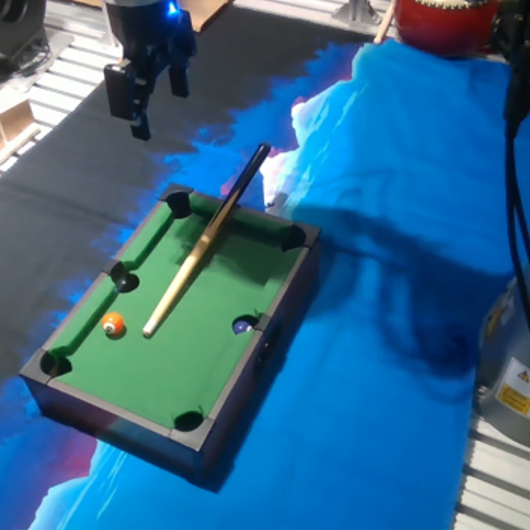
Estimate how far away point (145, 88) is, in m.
0.75
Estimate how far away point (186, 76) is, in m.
0.83
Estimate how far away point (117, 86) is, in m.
0.73
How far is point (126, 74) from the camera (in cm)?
71.4
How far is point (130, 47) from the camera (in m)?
0.72
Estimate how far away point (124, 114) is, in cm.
74.7
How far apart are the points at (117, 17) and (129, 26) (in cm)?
1.5
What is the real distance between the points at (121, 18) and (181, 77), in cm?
14.2
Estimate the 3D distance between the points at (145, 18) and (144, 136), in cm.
14.2
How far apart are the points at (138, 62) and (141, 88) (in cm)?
3.2
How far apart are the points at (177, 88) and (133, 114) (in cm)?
11.9
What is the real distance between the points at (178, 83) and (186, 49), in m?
0.04
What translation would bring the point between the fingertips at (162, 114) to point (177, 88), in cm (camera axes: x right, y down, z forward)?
1.6, -3.5, 2.0
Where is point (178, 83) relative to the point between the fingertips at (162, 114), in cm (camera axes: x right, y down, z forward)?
1.8, -3.9, 1.3
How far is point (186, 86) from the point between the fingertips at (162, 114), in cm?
4.6
